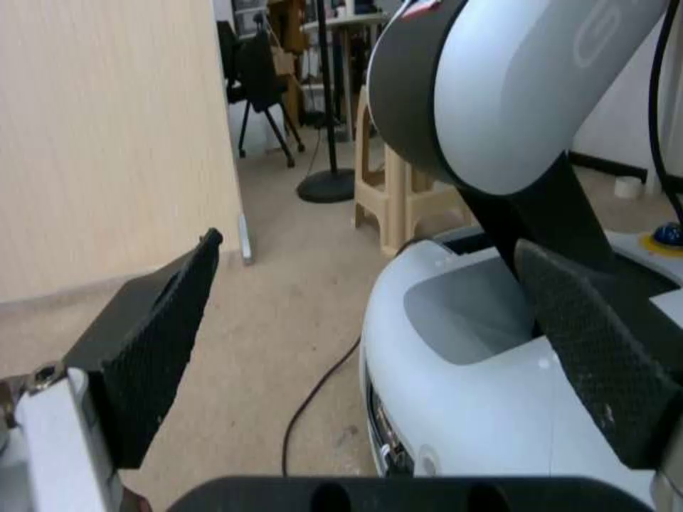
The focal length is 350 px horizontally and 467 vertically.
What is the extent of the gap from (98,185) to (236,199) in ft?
1.46

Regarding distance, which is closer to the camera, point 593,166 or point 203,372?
point 203,372

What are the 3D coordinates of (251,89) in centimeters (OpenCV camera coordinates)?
(-58.8, -79.4, 219.6)

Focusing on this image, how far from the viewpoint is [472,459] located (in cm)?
33.9

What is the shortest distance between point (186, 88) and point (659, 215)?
1.71 metres

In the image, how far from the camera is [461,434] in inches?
13.89

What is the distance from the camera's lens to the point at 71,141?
108.8 cm

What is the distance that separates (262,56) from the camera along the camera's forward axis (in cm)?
214.4

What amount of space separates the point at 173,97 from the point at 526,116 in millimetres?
1172

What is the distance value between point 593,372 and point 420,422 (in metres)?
0.33

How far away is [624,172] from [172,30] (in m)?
1.86

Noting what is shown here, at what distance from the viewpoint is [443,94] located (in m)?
0.29

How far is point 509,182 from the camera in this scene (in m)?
0.29

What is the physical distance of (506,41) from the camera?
0.26m

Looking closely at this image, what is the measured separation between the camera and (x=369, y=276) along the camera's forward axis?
1.09m

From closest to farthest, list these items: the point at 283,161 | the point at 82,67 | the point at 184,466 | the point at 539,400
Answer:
the point at 539,400, the point at 184,466, the point at 82,67, the point at 283,161

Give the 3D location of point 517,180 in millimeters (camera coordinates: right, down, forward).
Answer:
(149, -48, 294)

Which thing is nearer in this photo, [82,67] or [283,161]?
[82,67]

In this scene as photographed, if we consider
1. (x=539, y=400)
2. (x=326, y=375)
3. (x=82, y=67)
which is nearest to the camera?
(x=539, y=400)

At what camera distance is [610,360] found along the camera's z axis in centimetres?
8.2

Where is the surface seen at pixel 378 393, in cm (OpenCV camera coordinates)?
(4.9, 14.3, 47.3)

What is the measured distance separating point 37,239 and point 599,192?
2137 millimetres

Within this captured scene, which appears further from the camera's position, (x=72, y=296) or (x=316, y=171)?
(x=316, y=171)
